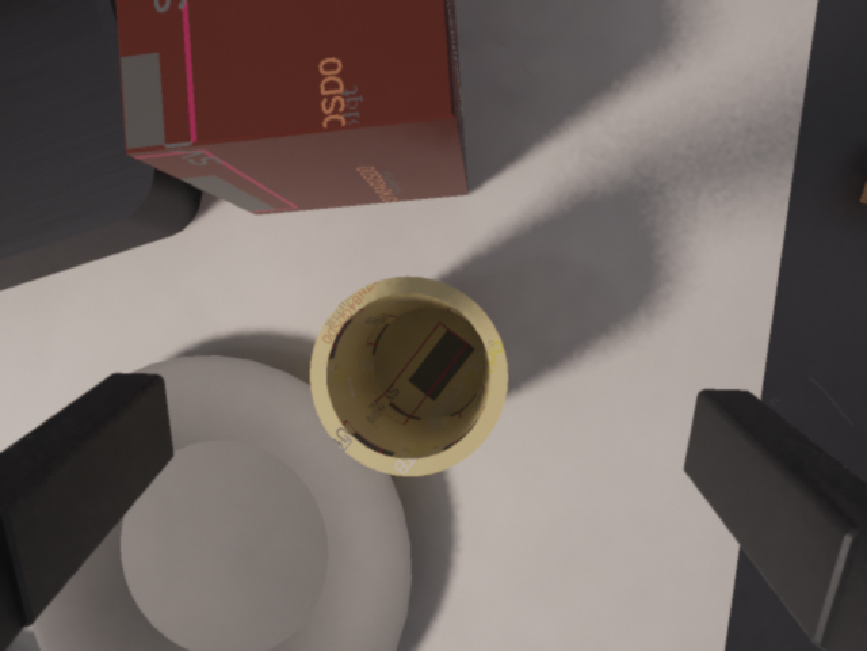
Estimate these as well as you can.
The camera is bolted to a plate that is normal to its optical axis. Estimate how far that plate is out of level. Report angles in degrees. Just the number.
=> 6
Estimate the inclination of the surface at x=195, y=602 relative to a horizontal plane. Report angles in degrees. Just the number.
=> 0
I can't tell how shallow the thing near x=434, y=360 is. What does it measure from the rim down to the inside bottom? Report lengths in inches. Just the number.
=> 2
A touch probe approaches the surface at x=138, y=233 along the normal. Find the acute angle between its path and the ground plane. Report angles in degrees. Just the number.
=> 0
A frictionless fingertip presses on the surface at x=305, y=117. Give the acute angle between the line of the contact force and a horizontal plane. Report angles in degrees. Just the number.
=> 90
